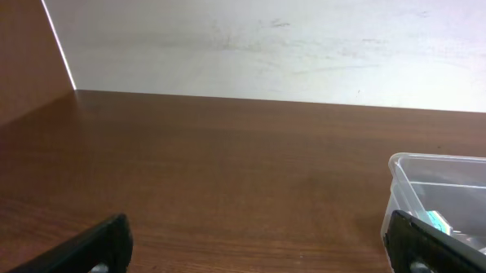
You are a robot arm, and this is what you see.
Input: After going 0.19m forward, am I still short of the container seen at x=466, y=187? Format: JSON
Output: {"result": false}
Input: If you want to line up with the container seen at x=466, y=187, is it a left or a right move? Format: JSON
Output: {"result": "right"}
